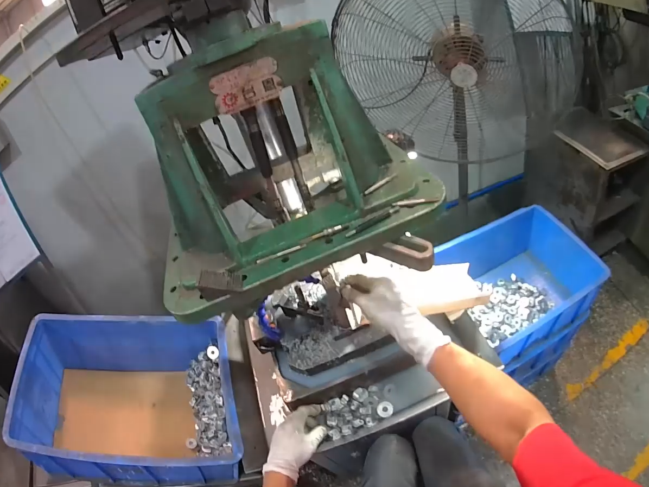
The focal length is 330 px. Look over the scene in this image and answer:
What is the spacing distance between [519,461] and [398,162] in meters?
0.427

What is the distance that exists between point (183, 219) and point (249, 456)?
422mm

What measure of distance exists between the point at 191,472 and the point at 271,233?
0.509 meters

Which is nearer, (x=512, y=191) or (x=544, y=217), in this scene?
(x=544, y=217)

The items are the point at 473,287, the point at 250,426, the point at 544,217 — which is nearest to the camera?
the point at 250,426

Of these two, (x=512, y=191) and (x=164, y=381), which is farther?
(x=512, y=191)

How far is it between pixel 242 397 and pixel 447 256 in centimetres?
69.9

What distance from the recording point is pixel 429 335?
0.430 meters

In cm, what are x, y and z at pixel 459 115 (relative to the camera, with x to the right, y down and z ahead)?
(42.9, -41.5, 95.2)

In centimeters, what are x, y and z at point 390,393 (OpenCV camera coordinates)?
(12.1, 27.5, 56.1)

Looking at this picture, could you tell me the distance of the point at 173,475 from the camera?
508 millimetres

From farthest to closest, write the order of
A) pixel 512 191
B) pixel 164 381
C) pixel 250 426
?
pixel 512 191 → pixel 164 381 → pixel 250 426

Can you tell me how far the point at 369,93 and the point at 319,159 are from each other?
557 millimetres

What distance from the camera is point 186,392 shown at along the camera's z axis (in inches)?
30.52

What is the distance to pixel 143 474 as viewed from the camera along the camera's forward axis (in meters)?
0.491

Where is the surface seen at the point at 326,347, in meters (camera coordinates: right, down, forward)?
(0.004, 0.184, 0.571)

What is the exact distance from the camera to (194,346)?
759mm

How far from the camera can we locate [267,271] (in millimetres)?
371

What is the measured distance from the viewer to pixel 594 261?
2.333 feet

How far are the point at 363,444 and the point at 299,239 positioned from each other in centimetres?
62.9

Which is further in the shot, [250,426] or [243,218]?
[243,218]

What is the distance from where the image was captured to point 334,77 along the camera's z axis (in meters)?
0.339

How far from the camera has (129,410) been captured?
2.149ft
